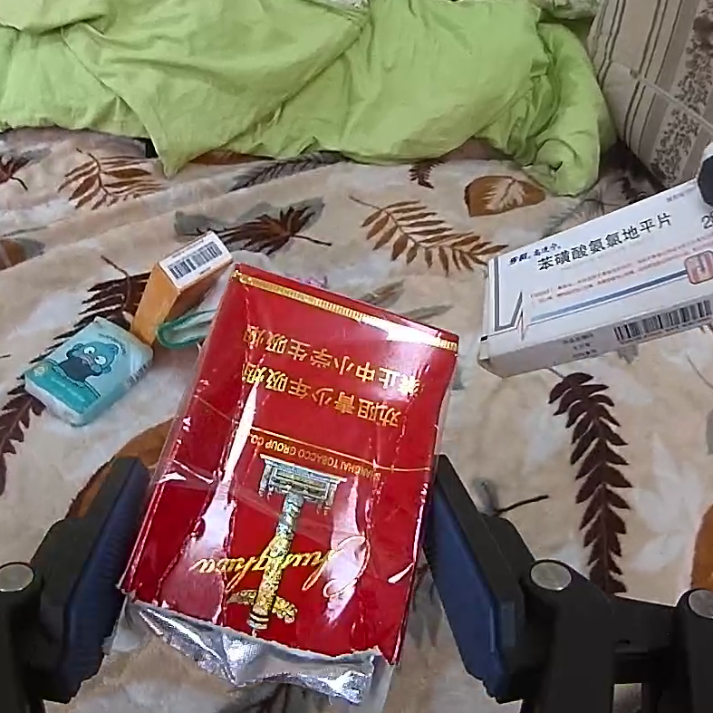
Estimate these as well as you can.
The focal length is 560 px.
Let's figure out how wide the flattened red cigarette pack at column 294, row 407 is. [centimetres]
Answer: 5.1 cm
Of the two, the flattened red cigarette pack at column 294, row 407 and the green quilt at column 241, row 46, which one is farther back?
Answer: The green quilt
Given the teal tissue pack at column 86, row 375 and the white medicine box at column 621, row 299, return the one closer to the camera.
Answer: The white medicine box
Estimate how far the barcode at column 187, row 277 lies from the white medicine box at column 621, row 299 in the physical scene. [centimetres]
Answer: 23.2 cm
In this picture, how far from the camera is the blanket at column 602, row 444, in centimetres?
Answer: 33.8 cm
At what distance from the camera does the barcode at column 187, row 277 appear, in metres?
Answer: 0.320 m
